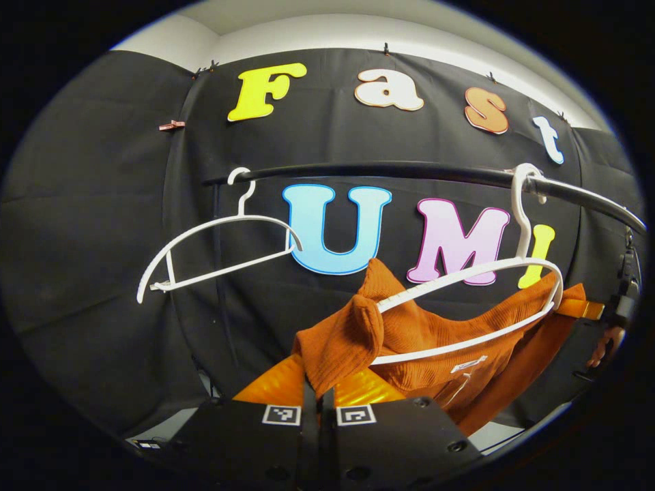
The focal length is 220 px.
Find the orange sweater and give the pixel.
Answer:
(420, 341)

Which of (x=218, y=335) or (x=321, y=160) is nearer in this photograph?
(x=321, y=160)

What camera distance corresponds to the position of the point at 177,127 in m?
0.66

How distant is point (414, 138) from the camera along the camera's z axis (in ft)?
1.97

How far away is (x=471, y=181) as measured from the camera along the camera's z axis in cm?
15.7

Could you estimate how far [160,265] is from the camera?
748mm

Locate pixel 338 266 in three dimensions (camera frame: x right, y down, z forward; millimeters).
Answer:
(35, 78, 720)

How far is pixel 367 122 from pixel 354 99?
12.0 centimetres

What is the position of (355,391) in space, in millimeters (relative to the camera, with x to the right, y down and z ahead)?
(14, 76, 79)

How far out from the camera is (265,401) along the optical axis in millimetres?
68

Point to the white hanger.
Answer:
[475, 300]

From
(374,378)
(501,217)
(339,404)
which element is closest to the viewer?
(339,404)

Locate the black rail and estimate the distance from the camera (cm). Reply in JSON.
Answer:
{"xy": [400, 170], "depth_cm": 19.3}

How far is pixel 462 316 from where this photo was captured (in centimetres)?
63.7

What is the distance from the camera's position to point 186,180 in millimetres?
730

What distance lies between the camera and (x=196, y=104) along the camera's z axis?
63.7 centimetres

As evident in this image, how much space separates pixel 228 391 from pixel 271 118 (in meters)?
1.49

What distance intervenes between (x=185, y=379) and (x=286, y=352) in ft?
2.12

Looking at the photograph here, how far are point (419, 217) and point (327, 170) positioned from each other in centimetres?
48.8
